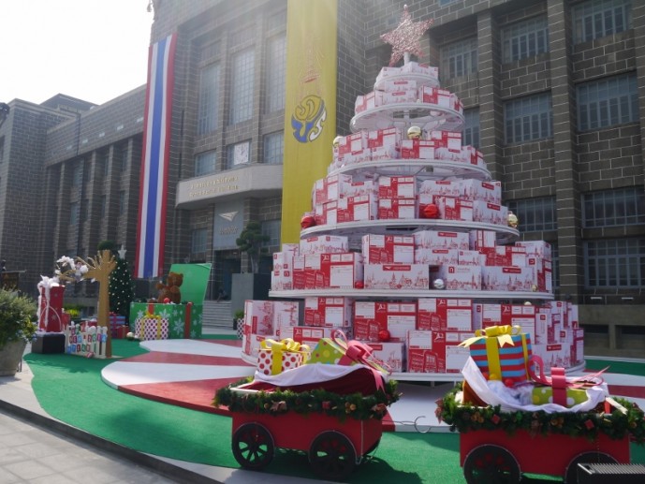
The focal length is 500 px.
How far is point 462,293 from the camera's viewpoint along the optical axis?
797 centimetres

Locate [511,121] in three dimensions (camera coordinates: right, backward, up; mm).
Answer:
(7893, -20977, 5040)

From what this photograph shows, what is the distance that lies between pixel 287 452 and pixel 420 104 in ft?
23.4

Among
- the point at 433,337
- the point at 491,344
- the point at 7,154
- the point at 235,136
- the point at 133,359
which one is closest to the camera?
the point at 491,344

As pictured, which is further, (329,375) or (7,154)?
(7,154)

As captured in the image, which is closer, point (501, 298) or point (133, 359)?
point (501, 298)

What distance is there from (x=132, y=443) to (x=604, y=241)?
59.0 feet

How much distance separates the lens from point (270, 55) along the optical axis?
29940 mm

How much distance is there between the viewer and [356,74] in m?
25.0

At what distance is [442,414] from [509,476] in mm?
684

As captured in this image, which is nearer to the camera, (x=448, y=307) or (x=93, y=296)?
(x=448, y=307)

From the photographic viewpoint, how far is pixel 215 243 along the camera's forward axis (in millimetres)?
30756

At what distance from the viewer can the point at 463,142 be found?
21806 mm

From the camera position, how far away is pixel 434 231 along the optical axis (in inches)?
332

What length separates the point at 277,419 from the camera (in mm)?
4680

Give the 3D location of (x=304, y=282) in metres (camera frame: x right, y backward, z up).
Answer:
(-0.31, -8.88, -0.71)

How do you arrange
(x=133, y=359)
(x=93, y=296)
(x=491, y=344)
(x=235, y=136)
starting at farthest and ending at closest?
(x=93, y=296) → (x=235, y=136) → (x=133, y=359) → (x=491, y=344)

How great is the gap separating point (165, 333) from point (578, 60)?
18.5 metres

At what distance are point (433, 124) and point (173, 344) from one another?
10.4 m

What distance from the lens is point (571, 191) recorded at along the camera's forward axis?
59.9 feet

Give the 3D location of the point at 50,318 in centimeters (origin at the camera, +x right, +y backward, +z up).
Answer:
(-739, -1366, -208)

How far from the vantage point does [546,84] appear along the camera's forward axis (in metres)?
19.9

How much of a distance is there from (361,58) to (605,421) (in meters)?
24.2
